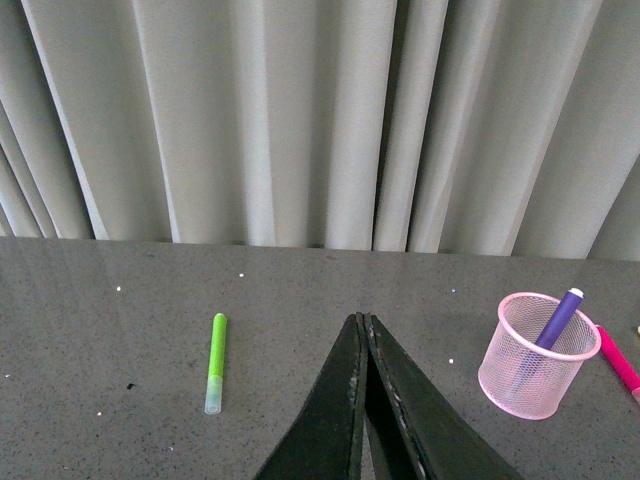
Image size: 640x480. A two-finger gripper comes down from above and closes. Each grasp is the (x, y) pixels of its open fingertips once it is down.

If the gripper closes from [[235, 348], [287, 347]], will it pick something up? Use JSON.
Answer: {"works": false, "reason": "misses"}

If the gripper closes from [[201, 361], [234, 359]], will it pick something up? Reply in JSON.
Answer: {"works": true}

